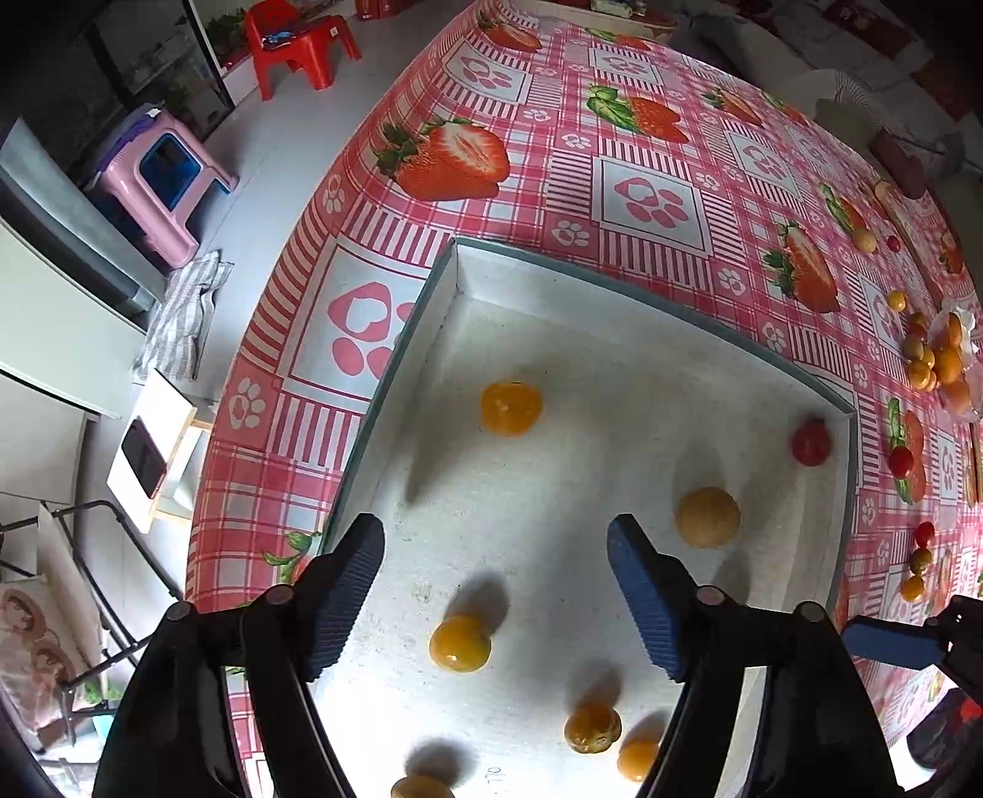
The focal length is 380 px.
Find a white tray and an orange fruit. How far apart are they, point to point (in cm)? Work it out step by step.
White tray: at (660, 402), depth ≈ 15.4 cm
Orange fruit: at (510, 406), depth ≈ 13.8 cm
Difference in the image plane ≈ 6.6 cm
Depth difference = 15.4 − 13.8 = 1.6 cm
Straight-line distance = √(difference in the image plane² + depth difference²) = √(6.6² + 1.6²) = 6.8 cm
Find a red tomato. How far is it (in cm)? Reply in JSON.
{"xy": [810, 441], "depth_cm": 13.8}
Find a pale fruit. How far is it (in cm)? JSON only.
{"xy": [708, 514], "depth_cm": 12.1}
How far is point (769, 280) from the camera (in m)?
0.181
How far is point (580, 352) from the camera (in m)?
0.157
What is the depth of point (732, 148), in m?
0.215
